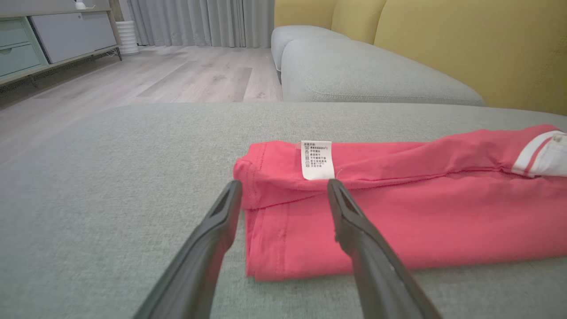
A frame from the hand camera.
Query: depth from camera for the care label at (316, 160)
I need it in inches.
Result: 7.1
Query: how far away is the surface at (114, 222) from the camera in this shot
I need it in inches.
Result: 6.5
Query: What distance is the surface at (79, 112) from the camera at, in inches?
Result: 46.8
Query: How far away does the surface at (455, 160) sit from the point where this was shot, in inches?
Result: 7.9
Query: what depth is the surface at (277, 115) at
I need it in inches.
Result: 12.7
